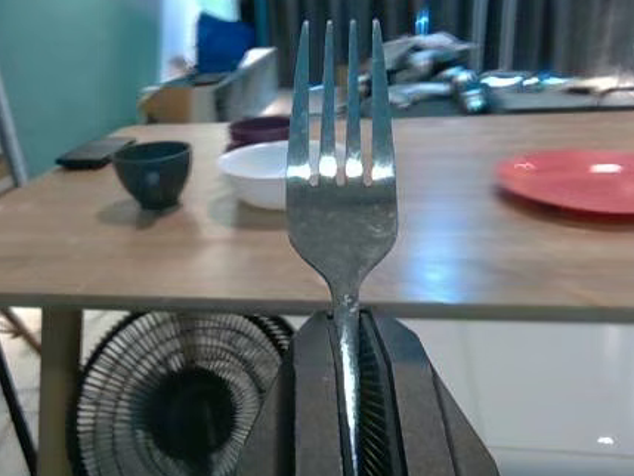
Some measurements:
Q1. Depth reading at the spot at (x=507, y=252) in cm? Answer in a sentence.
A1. The spot at (x=507, y=252) appears at a camera distance of 52.8 cm.

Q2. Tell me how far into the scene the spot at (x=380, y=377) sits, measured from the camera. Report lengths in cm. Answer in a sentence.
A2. The range from the camera to the spot at (x=380, y=377) is 8.3 cm.

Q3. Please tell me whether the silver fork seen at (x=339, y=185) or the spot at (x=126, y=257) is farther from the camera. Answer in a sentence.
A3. Comparing the silver fork seen at (x=339, y=185) with the spot at (x=126, y=257), the object at greater depth is the spot at (x=126, y=257).

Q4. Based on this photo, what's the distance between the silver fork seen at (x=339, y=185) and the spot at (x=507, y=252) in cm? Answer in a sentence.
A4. Measured in 3D, the distance from the silver fork seen at (x=339, y=185) to the spot at (x=507, y=252) is 43.2 cm.

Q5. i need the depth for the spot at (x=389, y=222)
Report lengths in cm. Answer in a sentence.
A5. In camera coordinates, the spot at (x=389, y=222) has a depth of 12.3 cm.

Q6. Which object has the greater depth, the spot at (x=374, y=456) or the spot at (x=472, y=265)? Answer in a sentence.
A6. Out of the spot at (x=374, y=456) and the spot at (x=472, y=265), the one further from the camera is the spot at (x=472, y=265).

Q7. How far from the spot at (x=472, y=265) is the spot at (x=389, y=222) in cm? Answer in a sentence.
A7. The Euclidean distance from the spot at (x=389, y=222) to the spot at (x=472, y=265) measures 40.1 cm.

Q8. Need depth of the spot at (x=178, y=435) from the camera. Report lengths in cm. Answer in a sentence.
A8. From the lens, the spot at (x=178, y=435) is about 76.9 cm away.

